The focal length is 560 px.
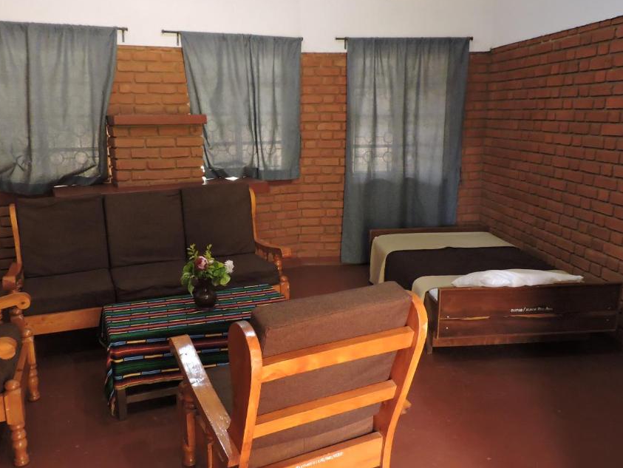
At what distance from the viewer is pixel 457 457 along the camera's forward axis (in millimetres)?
2569

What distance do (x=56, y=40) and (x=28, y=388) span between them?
2.69 meters

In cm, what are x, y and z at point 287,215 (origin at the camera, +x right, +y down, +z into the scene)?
(-23, -18, 546)

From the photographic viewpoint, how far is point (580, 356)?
3.63 m

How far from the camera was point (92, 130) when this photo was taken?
176 inches

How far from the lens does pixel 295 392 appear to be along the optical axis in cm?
176

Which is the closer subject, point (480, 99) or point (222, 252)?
point (222, 252)

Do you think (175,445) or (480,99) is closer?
(175,445)

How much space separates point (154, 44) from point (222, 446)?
12.5ft

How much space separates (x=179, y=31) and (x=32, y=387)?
3.09 metres

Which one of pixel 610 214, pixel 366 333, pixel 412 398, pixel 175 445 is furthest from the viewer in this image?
pixel 610 214

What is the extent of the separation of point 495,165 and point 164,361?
379cm

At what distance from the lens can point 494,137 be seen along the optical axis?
5387 millimetres

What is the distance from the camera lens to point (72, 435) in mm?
2657

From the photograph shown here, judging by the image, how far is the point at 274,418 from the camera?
67.6 inches

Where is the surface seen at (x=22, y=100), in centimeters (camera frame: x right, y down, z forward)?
(-222, -103, 422)

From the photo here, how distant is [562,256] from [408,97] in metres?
2.00

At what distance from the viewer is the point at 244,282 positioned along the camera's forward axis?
389cm

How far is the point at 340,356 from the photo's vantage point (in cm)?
171

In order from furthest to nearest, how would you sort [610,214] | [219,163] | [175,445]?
[219,163], [610,214], [175,445]

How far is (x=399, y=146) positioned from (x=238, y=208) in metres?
1.83

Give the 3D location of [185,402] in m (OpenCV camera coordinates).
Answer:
(-0.54, 0.72, 2.35)

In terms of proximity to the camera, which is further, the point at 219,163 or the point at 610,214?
the point at 219,163
